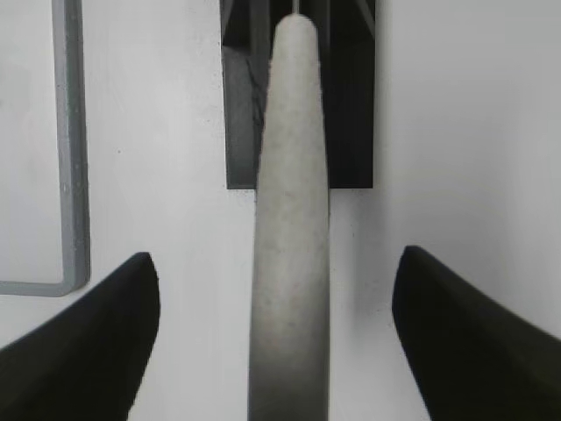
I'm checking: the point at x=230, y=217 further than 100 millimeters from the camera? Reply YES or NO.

YES

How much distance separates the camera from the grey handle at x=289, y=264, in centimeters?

9 centimeters

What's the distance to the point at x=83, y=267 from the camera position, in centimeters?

26 centimeters

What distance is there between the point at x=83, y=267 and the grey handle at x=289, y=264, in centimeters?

21 centimeters

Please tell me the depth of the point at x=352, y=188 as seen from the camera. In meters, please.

0.24 meters

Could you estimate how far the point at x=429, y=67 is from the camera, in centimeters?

23 centimeters

